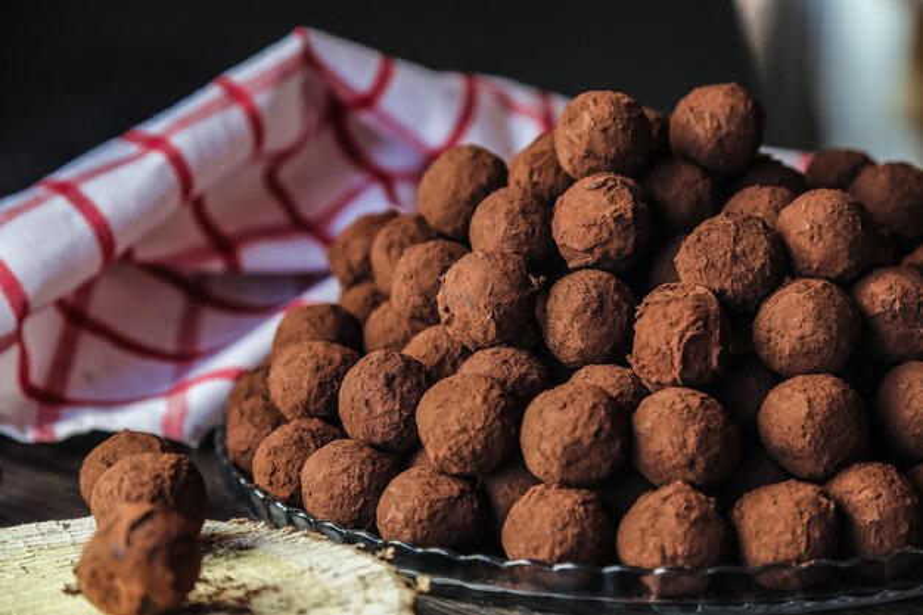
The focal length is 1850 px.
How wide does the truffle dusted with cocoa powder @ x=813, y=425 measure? 2.6 centimeters.
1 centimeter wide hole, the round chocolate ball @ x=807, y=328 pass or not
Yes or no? No.
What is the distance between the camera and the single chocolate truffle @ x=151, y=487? 43.6 centimeters.
